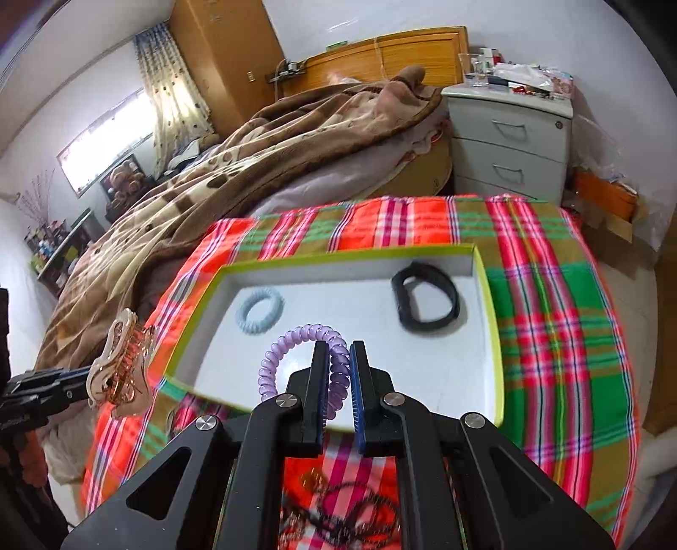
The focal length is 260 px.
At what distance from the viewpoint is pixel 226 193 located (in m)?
0.518

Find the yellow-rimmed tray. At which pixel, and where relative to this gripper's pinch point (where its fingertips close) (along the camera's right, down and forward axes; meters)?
[493, 330], offset (0.104, -0.006, 0.021)

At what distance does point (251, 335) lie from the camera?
24.7cm

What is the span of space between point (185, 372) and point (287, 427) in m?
0.213

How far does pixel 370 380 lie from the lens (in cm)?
8.9

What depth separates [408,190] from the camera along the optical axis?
0.703 m

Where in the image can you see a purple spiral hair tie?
[296,351]

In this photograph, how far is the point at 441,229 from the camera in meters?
0.262

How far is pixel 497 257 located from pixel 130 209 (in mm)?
1811

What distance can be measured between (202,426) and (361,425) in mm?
48

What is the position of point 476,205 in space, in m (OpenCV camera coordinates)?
(0.172, -0.097, 0.279)

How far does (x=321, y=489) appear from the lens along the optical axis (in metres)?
0.138

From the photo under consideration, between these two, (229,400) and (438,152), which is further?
(438,152)

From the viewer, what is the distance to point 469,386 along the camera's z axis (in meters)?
0.157

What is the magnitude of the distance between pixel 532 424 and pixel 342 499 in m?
0.139

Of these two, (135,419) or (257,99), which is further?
(257,99)

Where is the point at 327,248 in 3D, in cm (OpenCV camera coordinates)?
(-1.1, -3.9, 28.9)

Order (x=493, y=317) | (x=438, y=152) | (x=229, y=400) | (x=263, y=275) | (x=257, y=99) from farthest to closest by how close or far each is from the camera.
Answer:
(x=257, y=99), (x=438, y=152), (x=263, y=275), (x=229, y=400), (x=493, y=317)

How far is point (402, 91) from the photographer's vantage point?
2.070 ft
